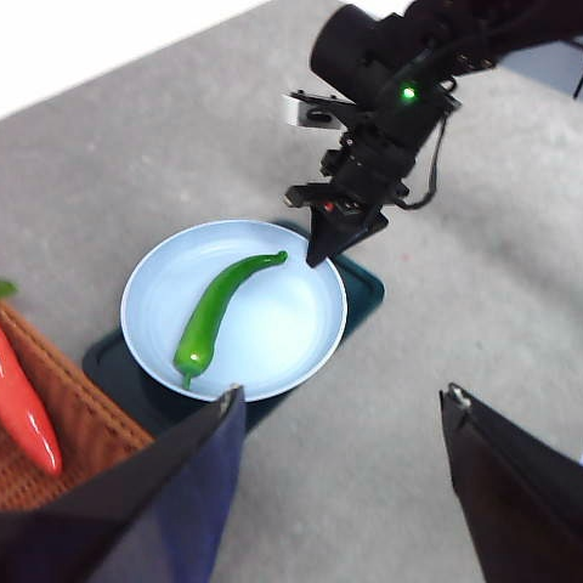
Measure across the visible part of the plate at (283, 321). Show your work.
Real span: about 20.7 cm
Opposite edges: (120, 310), (346, 310)
Span in the image = 346 - 120 = 226 px
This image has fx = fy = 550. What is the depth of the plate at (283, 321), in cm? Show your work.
Depth = focal length * real span / span in the image = 550 * 20.7 / 226 = 50.4 cm
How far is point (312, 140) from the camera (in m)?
0.743
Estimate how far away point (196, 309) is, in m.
0.511
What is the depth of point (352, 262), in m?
0.602
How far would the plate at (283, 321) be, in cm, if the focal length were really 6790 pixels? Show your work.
Depth = focal length * real span / span in the image = 6790 * 20.7 / 226 = 621.9 cm
